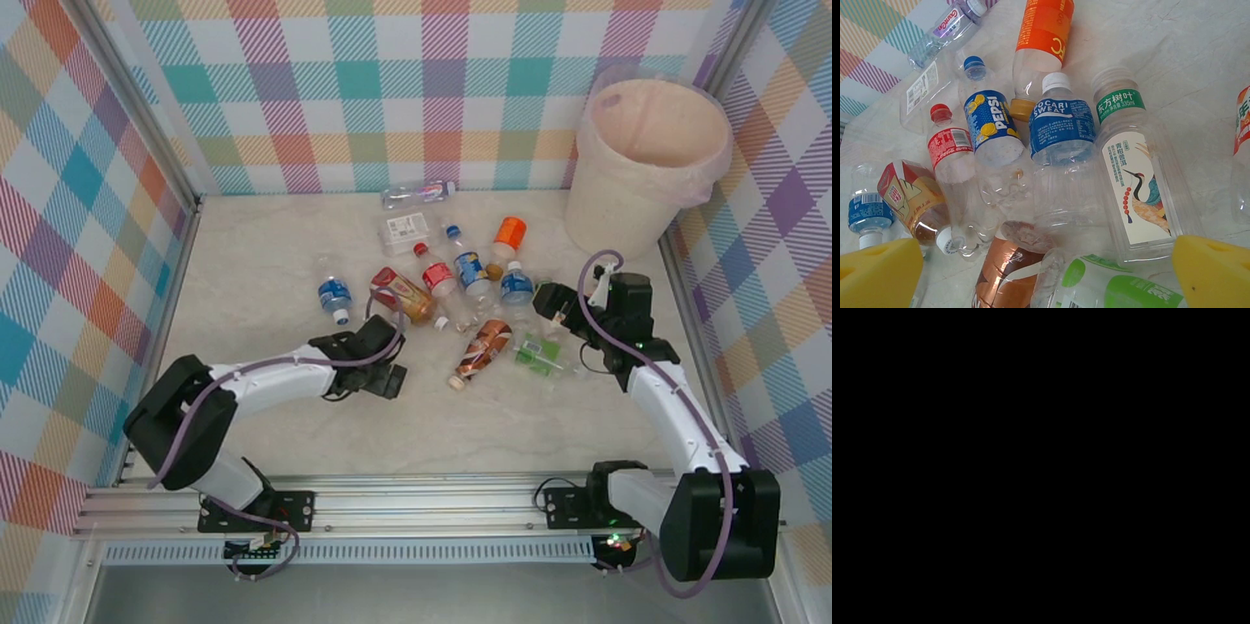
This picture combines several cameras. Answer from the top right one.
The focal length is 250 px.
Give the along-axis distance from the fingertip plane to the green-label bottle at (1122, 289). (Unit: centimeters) 4.0 cm more.
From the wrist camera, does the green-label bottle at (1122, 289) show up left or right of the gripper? Right, judging by the image.
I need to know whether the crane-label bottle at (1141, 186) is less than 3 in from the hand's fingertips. no
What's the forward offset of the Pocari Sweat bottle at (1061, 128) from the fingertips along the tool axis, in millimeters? 139 mm more.
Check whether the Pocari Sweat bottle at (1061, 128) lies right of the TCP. yes
